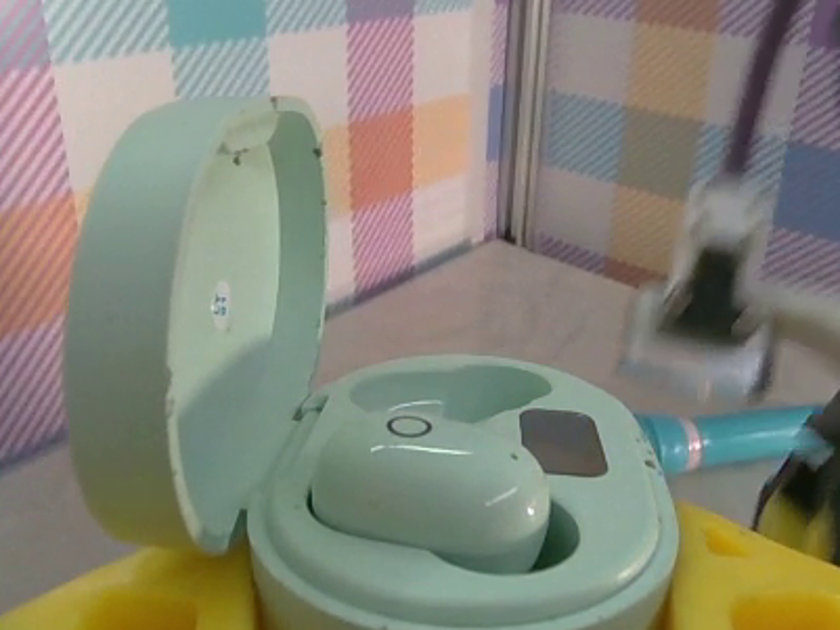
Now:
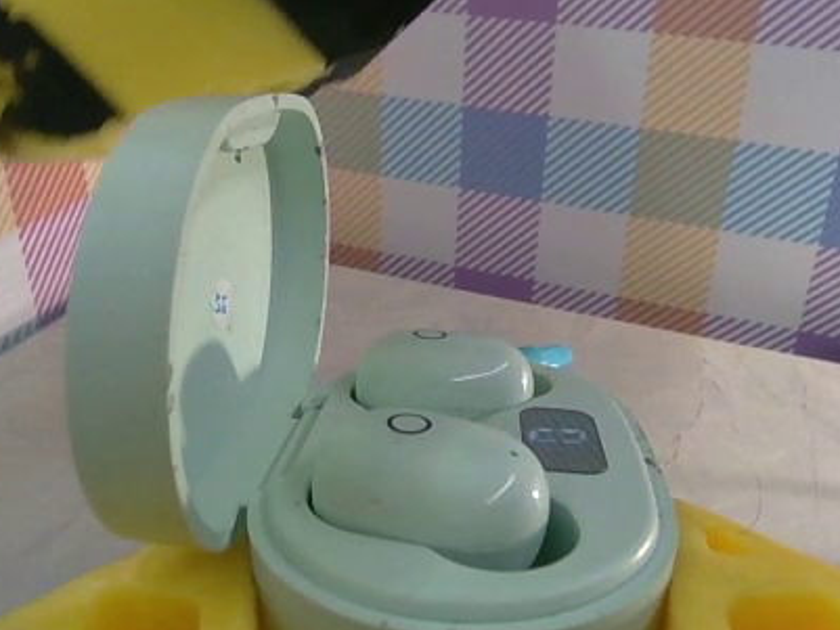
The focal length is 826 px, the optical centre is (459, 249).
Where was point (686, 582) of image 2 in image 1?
on the gripper
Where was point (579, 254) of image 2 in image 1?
out of view
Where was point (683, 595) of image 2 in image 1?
on the gripper
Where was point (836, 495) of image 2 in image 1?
out of view
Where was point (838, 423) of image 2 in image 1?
out of view
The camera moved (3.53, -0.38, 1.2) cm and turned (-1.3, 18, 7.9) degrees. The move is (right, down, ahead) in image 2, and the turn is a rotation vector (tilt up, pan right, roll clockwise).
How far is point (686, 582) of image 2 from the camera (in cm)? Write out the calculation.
In image 1: it moves with the camera, so can't triangulate
Depth by eye ≈ 6.8 cm
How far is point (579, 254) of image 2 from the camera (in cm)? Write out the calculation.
In image 1: out of view, so can't triangulate
Depth by eye ≈ 83.6 cm
